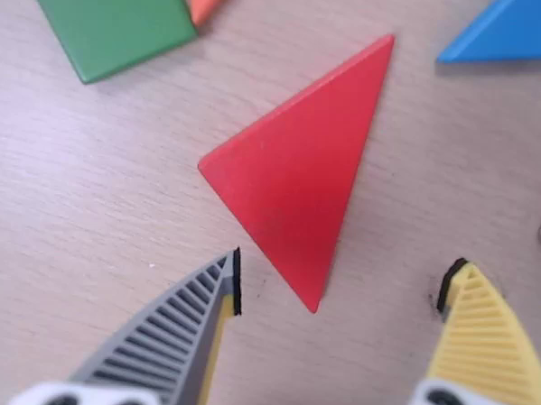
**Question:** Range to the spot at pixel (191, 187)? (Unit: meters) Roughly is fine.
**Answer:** 0.14 meters

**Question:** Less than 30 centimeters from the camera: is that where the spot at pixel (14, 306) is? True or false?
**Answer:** True

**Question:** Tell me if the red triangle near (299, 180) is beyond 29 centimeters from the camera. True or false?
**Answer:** False

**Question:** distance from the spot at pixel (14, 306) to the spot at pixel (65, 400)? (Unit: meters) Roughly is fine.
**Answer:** 0.10 meters

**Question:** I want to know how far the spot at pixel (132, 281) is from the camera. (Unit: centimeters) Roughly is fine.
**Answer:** 15 centimeters

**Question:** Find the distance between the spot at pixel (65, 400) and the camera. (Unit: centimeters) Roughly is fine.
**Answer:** 7 centimeters

